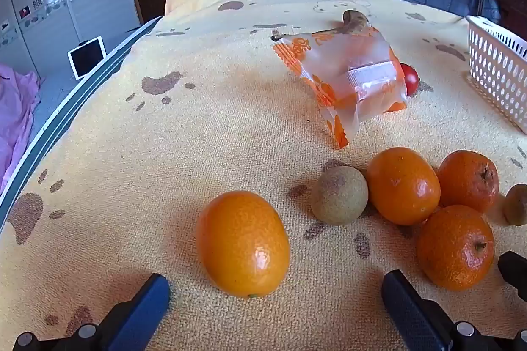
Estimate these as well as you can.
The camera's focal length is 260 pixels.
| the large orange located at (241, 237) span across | 0.035 m |
